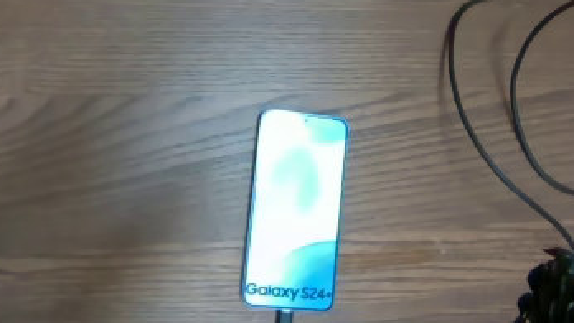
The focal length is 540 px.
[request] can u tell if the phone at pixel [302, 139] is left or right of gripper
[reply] My answer: right.
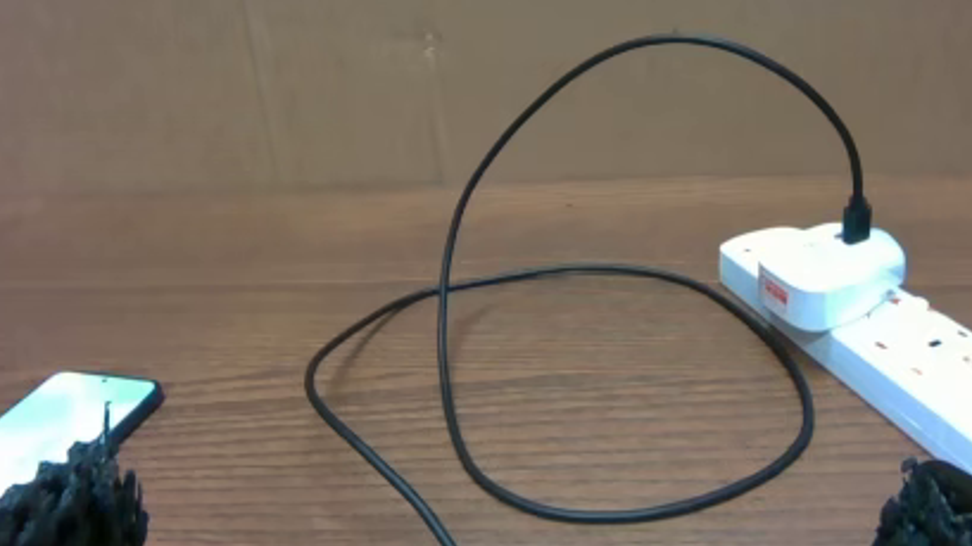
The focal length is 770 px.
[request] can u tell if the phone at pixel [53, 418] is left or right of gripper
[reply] My answer: left.
